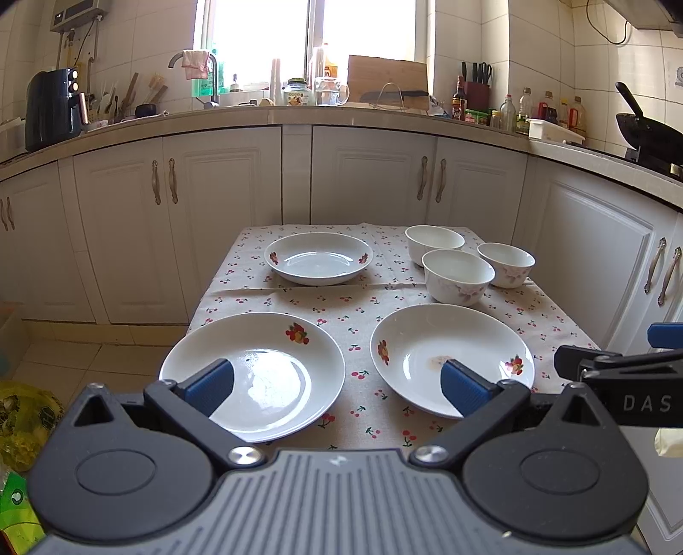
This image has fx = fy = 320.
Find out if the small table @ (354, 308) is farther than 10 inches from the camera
Yes
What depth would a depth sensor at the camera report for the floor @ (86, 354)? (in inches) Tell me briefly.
From the lens, the floor @ (86, 354) is about 40.1 inches away.
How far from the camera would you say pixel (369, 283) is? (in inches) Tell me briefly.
Pixel (369, 283) appears at a camera distance of 19.9 inches.
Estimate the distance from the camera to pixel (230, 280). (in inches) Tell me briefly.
The range from the camera to pixel (230, 280) is 19.6 inches.
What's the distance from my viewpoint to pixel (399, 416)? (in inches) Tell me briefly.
Measured from the camera, pixel (399, 416) is 10.9 inches away.
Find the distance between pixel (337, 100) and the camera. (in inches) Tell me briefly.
The photo places pixel (337, 100) at a depth of 33.3 inches.
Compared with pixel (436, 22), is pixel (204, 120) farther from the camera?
No
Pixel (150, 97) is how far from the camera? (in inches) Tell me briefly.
Along the camera's viewing axis, pixel (150, 97) is 41.4 inches out.
